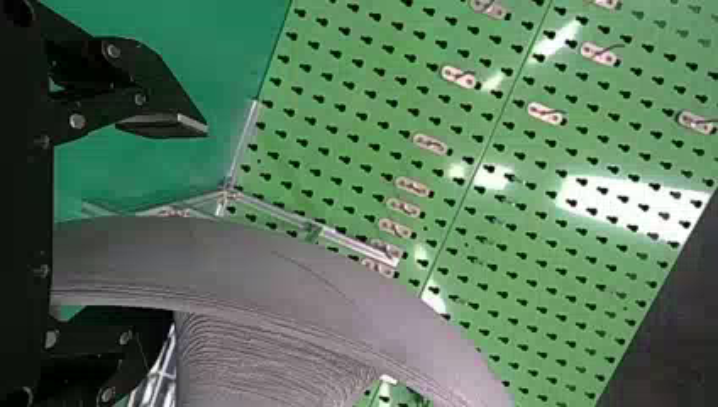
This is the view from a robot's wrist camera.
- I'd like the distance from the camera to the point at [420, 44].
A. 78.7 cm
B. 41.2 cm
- A
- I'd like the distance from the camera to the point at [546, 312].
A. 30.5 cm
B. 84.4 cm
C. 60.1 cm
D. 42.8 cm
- B
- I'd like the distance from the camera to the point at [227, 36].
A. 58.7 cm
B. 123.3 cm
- A
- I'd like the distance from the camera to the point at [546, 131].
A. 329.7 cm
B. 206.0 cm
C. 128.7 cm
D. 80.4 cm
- D
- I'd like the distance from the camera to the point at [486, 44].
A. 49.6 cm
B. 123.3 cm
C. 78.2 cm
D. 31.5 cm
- C
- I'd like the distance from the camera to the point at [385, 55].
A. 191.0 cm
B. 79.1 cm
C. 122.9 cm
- B
